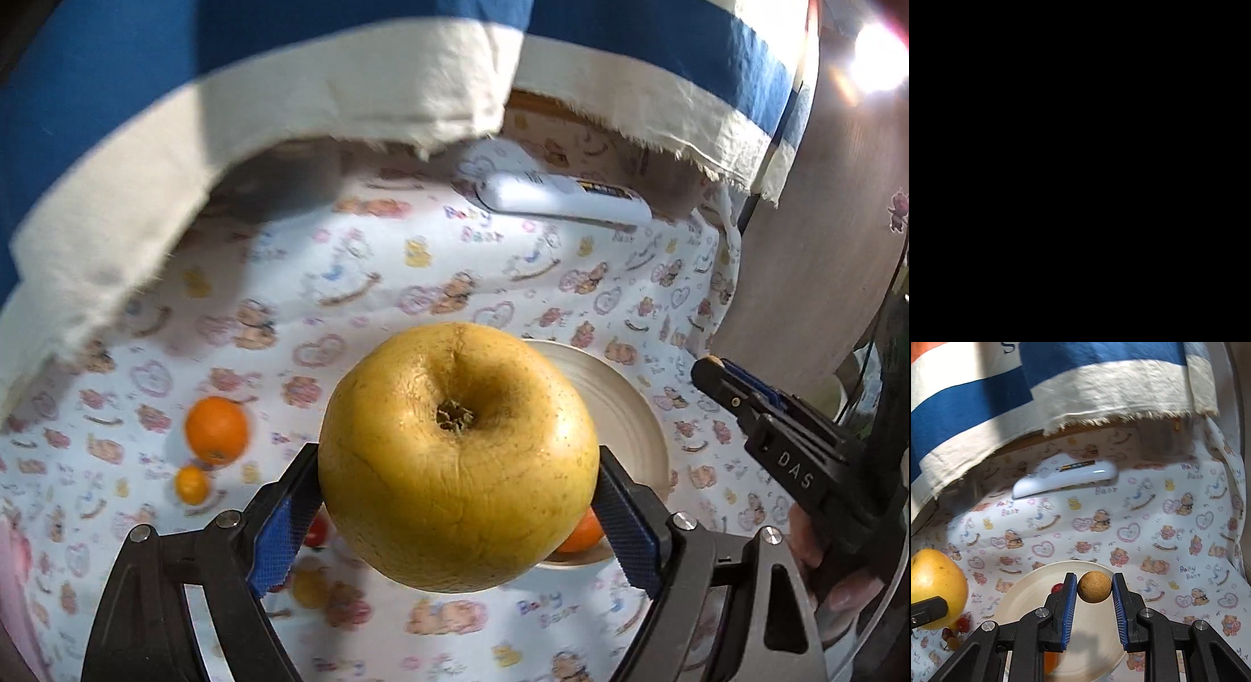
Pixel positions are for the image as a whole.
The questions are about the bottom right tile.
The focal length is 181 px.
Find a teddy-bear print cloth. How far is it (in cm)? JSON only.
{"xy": [1153, 520], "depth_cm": 26.0}
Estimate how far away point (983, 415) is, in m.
0.16
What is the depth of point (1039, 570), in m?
0.28
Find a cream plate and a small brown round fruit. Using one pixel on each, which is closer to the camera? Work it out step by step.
Cream plate: pixel (1023, 597), depth: about 25.4 cm
Small brown round fruit: pixel (1094, 586), depth: about 11.2 cm
Comparison: 11.2 < 25.4
Closer to the camera: small brown round fruit
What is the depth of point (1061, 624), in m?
0.07
